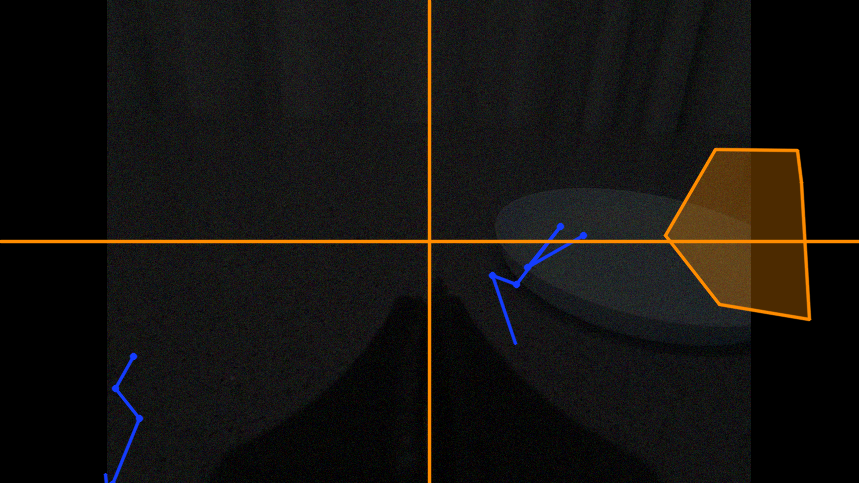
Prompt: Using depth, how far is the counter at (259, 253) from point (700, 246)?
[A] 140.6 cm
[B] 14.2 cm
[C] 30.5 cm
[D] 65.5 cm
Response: [C] 30.5 cm

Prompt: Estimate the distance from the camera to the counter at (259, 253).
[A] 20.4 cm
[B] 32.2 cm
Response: [B] 32.2 cm

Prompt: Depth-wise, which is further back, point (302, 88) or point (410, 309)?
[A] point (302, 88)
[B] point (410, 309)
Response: [A] point (302, 88)

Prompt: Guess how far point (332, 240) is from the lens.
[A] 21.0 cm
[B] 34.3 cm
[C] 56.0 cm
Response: [B] 34.3 cm

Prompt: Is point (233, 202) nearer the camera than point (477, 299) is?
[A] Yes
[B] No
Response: [B] No

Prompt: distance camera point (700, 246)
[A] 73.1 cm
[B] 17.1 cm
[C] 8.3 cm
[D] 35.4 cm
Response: [D] 35.4 cm

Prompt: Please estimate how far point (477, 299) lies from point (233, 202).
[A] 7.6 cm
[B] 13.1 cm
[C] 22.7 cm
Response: [C] 22.7 cm

